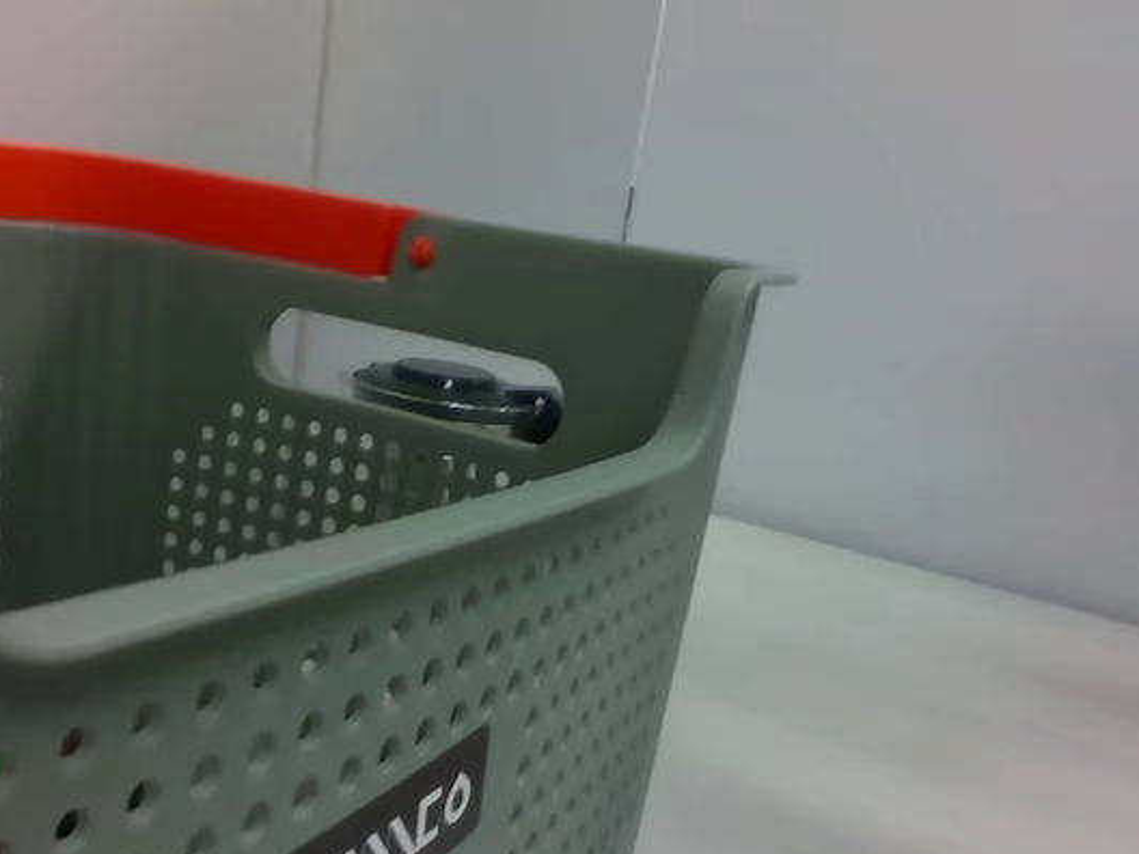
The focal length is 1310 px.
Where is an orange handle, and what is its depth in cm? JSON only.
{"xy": [100, 193], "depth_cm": 43.8}
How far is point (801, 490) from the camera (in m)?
0.900
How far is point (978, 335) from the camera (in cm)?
82.8
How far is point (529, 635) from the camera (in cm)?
23.5
